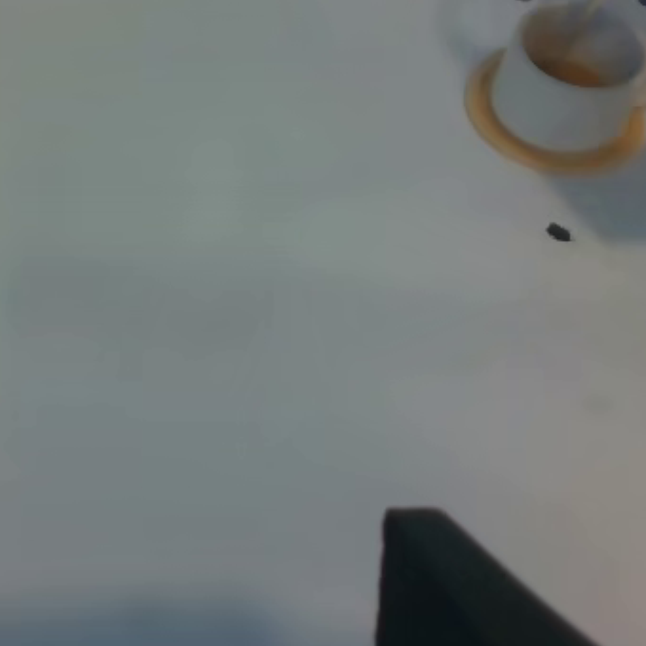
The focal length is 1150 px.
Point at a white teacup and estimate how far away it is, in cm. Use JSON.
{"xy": [563, 116], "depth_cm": 43.2}
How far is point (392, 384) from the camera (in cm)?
37.9
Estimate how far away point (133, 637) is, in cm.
32.5
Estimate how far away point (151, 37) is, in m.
0.49
